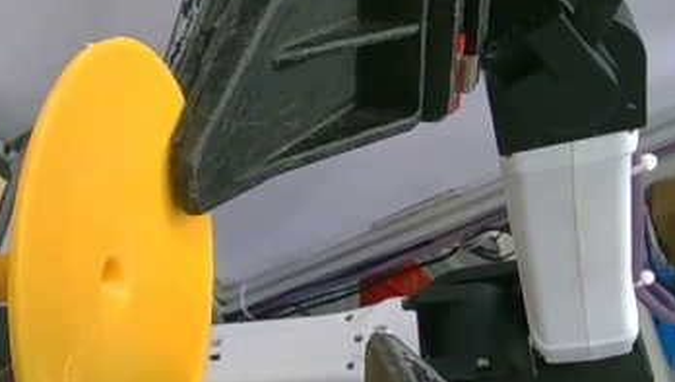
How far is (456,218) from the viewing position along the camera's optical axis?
82.9cm

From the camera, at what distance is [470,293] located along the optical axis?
516mm

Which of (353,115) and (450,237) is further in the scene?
(450,237)

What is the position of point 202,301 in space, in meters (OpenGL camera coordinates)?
(-0.026, -0.021, -0.159)

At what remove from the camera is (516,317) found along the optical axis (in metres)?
0.50

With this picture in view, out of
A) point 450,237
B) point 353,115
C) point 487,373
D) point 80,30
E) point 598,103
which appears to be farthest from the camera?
point 450,237

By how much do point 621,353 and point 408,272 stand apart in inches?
16.88

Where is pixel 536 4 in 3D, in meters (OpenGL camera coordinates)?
(0.069, 0.066, -0.301)

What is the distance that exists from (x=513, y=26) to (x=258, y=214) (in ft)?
1.94

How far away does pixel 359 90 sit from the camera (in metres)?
0.21

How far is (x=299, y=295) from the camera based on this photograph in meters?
0.92

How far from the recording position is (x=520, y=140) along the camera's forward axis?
34.9cm

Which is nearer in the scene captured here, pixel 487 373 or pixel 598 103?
pixel 598 103

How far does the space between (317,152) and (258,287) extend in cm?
76.4

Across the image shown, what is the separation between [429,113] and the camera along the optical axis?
0.21m

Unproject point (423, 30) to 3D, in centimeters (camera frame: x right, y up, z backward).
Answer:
(2.0, 3.9, -20.3)

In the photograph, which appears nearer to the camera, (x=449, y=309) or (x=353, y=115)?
(x=353, y=115)

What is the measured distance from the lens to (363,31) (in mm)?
194

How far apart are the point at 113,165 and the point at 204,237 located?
4.2 cm

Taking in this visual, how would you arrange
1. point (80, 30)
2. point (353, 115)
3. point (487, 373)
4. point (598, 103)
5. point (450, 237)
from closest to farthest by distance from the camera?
point (353, 115)
point (598, 103)
point (487, 373)
point (80, 30)
point (450, 237)

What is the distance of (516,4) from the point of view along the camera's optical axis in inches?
11.98

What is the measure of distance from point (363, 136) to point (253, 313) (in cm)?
77.0

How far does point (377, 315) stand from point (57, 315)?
1.410ft
